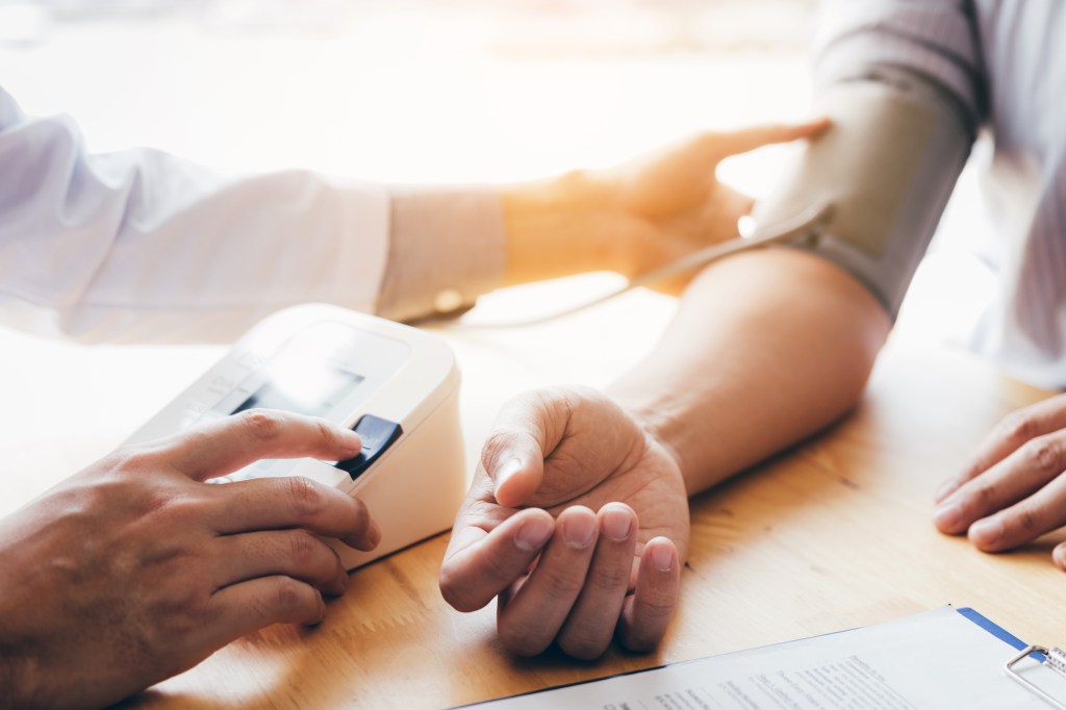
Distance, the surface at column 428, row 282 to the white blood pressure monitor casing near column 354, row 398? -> 22.6 centimeters
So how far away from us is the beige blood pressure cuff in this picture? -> 81.7 centimeters
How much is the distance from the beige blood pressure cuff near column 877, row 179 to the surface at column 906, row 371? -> 12.4 centimeters
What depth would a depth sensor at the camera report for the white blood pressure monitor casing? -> 64.6 centimeters
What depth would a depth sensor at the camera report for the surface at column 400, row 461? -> 62.6 centimeters
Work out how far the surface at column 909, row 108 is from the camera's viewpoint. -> 82.6 centimeters
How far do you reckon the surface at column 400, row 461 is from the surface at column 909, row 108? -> 39.2 centimeters
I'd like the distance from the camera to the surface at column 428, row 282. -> 86.3 centimeters
